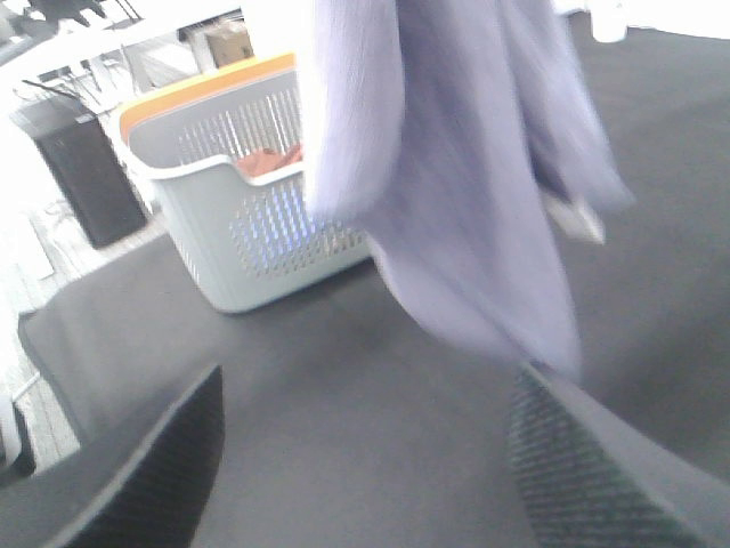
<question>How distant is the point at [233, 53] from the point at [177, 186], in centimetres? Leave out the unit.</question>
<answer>166.4</answer>
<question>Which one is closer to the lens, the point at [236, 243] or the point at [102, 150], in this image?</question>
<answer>point at [236, 243]</answer>
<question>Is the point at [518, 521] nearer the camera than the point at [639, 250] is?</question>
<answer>yes</answer>
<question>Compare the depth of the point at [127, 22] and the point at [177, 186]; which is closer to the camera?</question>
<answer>point at [177, 186]</answer>
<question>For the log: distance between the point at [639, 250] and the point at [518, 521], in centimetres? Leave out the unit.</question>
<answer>33.8</answer>
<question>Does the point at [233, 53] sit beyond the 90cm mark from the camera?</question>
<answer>yes</answer>
